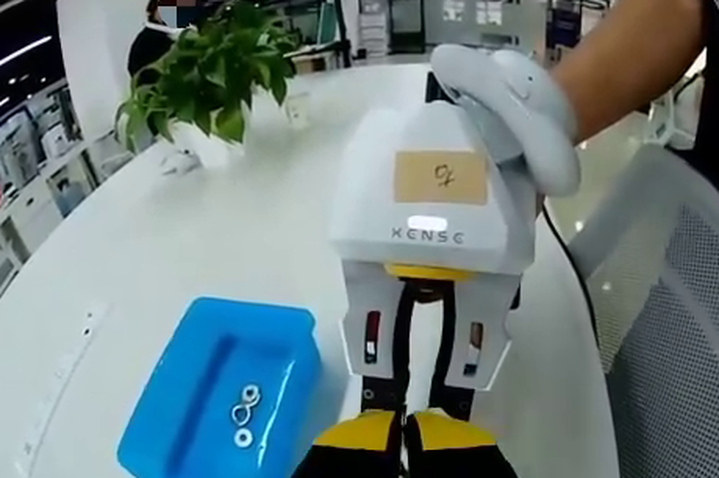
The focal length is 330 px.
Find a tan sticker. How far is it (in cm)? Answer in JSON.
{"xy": [429, 175], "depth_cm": 9.0}
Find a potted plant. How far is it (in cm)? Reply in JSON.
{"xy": [196, 99], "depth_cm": 43.2}
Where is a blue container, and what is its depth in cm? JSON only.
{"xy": [227, 347], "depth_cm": 27.2}
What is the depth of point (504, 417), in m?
0.218
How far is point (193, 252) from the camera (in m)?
0.389
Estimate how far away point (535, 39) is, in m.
4.507
